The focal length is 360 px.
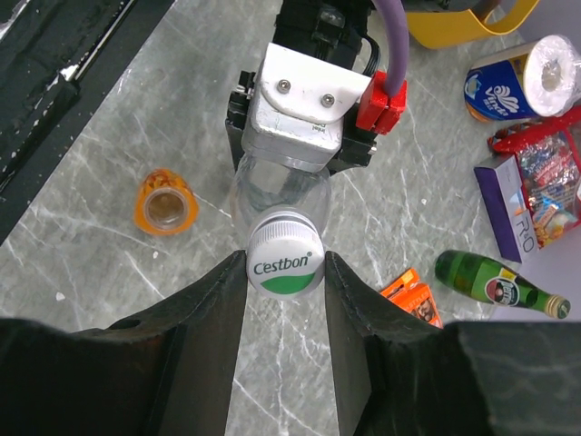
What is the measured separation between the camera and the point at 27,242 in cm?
36.8

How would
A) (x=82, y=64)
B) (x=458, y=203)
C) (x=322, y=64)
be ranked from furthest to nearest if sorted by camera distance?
(x=458, y=203)
(x=82, y=64)
(x=322, y=64)

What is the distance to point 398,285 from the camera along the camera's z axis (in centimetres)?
55.4

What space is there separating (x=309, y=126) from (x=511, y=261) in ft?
2.123

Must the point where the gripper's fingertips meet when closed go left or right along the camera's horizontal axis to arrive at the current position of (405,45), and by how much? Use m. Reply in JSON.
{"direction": "right", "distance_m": 0.042}

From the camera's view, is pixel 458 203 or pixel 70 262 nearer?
pixel 70 262

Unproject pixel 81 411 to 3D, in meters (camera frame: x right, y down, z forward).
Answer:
(-0.027, 0.024, 0.043)

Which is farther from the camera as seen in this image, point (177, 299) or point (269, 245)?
point (269, 245)

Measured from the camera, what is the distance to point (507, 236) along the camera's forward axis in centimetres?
61.0

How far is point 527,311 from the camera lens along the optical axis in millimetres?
634

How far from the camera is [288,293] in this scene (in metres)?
0.147

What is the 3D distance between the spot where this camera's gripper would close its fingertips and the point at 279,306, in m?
0.358

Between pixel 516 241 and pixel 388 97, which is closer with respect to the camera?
pixel 388 97

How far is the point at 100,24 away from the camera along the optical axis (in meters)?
0.365

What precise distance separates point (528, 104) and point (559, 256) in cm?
31.8

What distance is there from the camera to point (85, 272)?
393mm

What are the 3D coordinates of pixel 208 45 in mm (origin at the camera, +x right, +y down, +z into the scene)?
(-102, -195, 408)

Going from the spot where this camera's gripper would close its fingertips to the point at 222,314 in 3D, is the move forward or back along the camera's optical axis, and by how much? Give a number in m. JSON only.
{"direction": "back", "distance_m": 0.047}

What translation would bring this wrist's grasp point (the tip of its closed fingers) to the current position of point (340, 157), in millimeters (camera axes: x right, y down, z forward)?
(27, -47, 25)

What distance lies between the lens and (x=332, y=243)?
50.9cm

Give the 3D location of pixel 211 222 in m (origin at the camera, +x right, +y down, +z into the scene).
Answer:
(-0.105, 0.008, 0.438)

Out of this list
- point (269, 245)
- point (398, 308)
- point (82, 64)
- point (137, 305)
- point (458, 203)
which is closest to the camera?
point (398, 308)

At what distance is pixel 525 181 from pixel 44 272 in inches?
27.13

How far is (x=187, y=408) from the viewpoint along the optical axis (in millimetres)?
73

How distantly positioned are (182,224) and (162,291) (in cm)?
14.2

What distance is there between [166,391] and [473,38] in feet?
1.681

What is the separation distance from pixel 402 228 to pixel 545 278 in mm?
314
